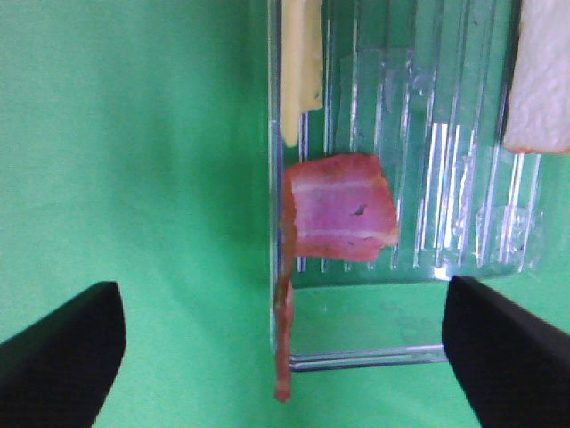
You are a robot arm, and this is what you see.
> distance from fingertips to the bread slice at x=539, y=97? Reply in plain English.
The gap is 13.3cm.
